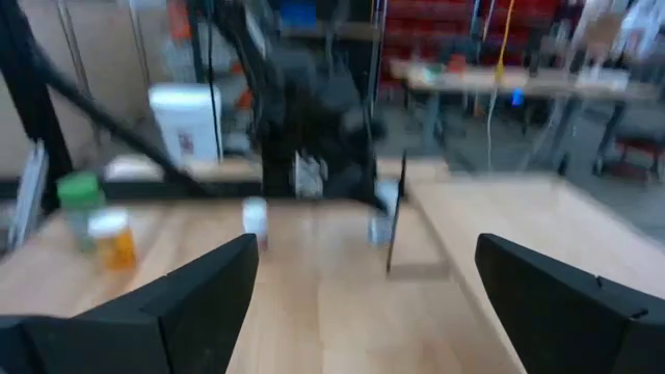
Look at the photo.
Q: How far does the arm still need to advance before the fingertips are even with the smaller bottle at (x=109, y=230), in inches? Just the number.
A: 10.6
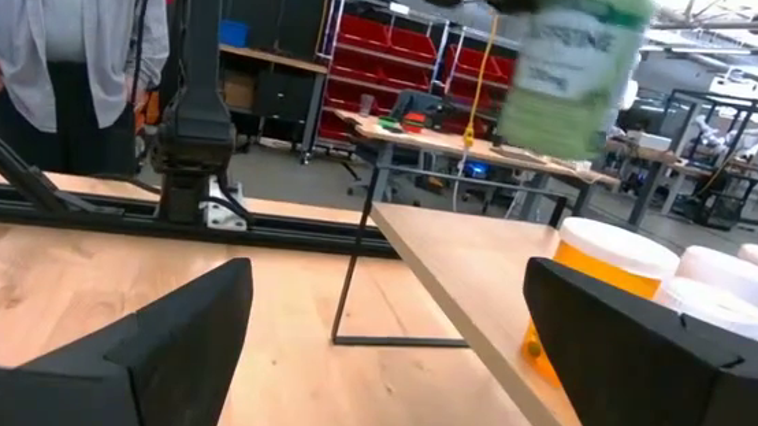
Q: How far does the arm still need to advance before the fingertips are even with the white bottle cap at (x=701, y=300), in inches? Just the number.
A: 1.5
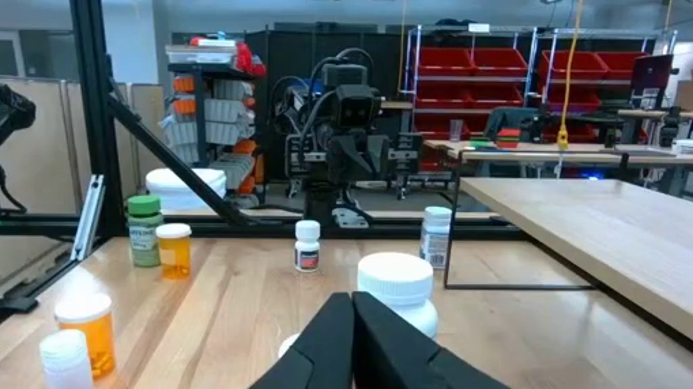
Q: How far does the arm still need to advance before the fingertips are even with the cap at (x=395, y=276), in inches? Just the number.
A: 6.3
